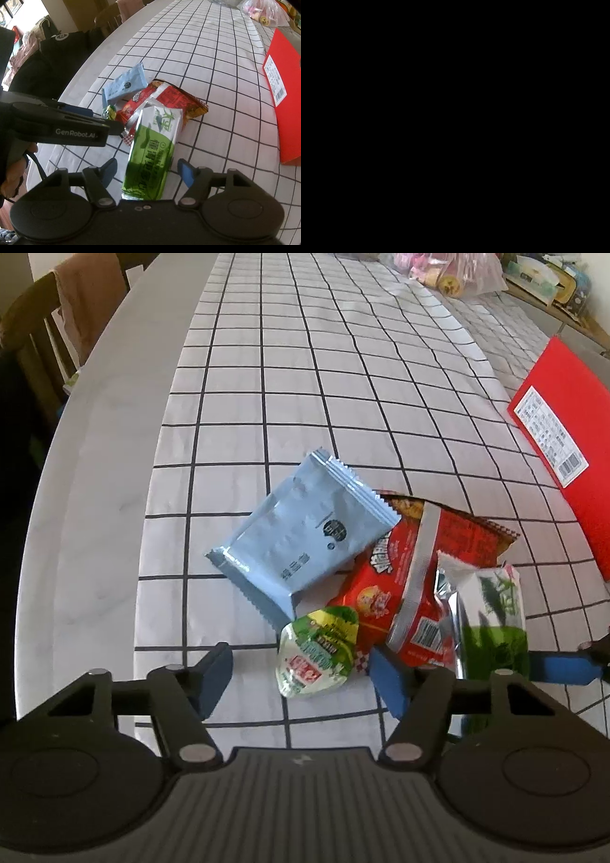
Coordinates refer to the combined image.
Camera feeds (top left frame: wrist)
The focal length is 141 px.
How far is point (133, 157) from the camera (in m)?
0.148
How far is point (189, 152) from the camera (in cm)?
16.9
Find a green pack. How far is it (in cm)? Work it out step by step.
Location: (153, 154)
Endpoints: (130, 148), (172, 159)
Size in the image = √((172 - 130)² + (159 - 148)²) = 43 px
Physical size ≈ 4.6 cm
Distance = focal length × physical size / size in the image = 141 × 4.6 / 43 = 15.1 cm
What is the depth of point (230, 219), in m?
0.039
